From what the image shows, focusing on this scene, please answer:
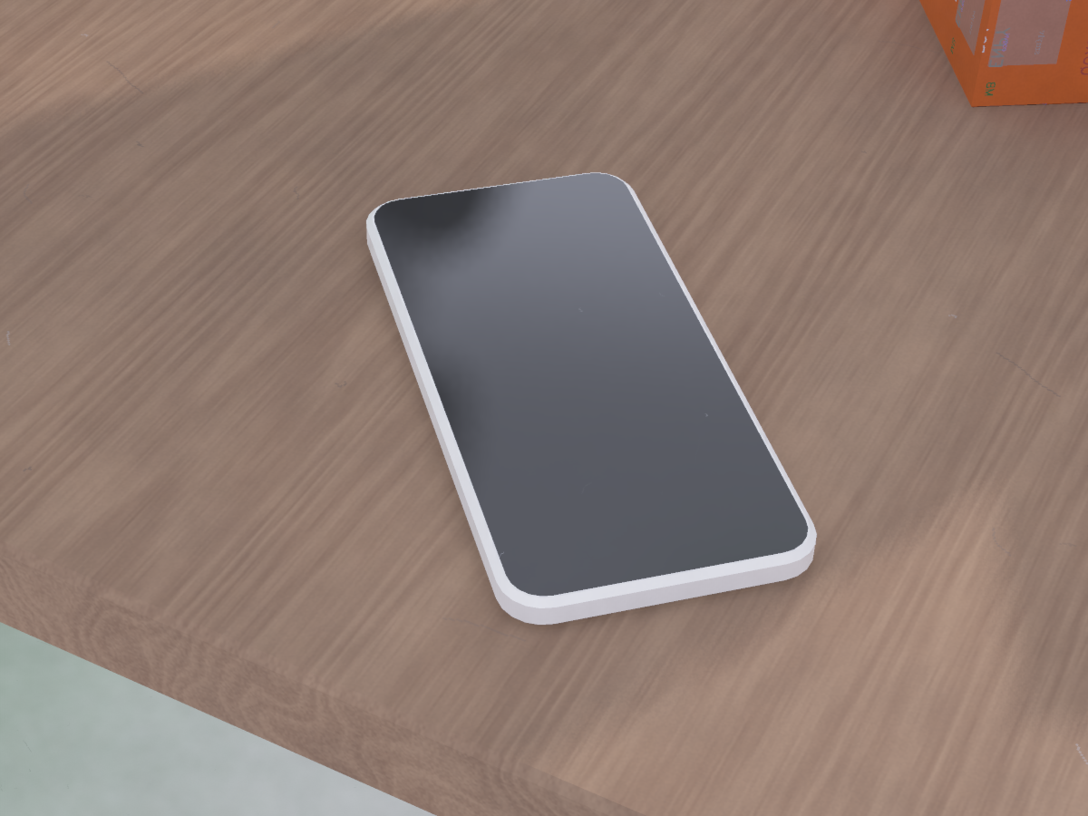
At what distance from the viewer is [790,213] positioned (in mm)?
542

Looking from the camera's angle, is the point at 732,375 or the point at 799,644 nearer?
the point at 799,644

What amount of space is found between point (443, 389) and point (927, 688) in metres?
0.130

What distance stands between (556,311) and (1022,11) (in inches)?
6.65

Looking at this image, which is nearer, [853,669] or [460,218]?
[853,669]

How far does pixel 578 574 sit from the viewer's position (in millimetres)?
429

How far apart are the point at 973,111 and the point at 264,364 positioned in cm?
22.3

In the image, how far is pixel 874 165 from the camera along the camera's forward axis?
0.560m

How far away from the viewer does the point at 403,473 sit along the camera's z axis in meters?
0.462

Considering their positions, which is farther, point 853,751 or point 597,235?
point 597,235

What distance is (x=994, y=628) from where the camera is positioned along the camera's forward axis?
43.2cm

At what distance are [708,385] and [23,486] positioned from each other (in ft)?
0.515

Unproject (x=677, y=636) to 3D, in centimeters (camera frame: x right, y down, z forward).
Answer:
(2.8, 4.8, 42.7)

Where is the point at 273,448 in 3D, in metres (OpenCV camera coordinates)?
(-0.062, 0.009, 0.467)

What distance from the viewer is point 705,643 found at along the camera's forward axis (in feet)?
1.399

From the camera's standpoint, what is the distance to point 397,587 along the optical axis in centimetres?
43.5

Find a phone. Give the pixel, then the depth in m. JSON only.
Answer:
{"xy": [582, 401], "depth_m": 0.470}

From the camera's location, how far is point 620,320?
0.493m
